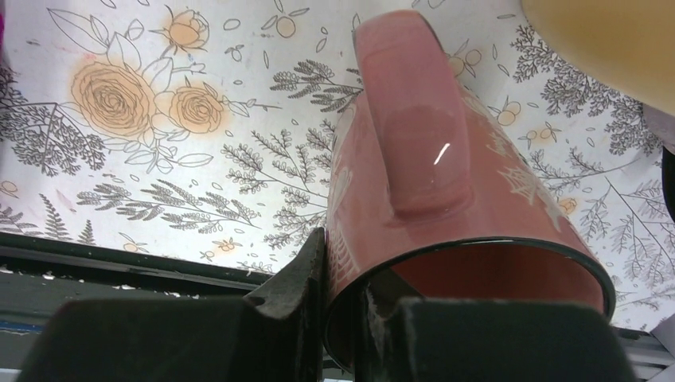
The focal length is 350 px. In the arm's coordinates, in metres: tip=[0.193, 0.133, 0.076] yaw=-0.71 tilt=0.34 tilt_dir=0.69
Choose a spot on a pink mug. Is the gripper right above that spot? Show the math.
Pink mug: pixel (446, 216)
Spot straight below the gripper: (333, 165)
Offset right in the image ≈ 0.024 m
Offset up in the image ≈ 0.046 m, ignoring height (the point only appears below the landing spot because of the viewpoint)
Image right, in the arm's axes = (cos(yaw), sin(yaw)) = (cos(-0.71), sin(-0.71)) = (0.758, -0.652)
Image up, in the arm's axes = (-sin(yaw), cos(yaw)) = (0.652, 0.758)
Move = offset right · image right + offset up · image up = 0.024 · (0.758, -0.652) + 0.046 · (0.652, 0.758) = (0.048, 0.019) m
Target = tip + move = (0.193, 0.133) + (0.048, 0.019) = (0.241, 0.152) m
Length of the move = √(0.048² + 0.019²) = 0.052 m
Lined up (within 0.02 m)? 0.052 ≥ 0.02, so no
